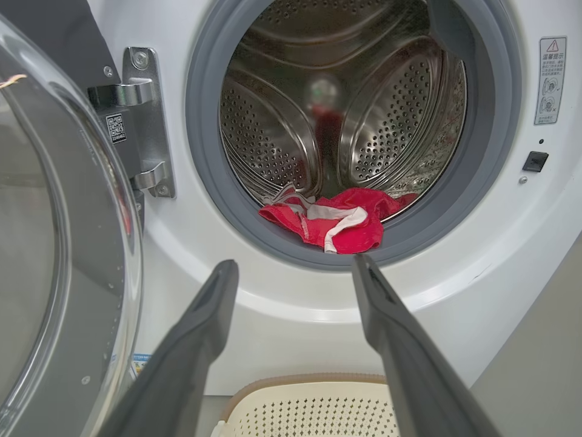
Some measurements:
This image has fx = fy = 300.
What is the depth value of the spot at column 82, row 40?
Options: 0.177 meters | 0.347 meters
0.177 meters

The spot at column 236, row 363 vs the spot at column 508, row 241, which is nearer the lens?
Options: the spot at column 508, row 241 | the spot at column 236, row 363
the spot at column 508, row 241

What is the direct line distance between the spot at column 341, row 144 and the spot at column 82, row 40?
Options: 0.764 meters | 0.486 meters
0.486 meters

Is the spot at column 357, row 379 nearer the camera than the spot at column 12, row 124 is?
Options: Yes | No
No

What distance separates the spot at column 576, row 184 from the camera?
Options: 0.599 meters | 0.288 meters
0.288 meters

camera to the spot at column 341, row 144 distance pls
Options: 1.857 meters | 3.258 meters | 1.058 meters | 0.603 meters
0.603 meters

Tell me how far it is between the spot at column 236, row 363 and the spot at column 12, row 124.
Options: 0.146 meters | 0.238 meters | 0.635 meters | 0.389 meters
0.389 meters

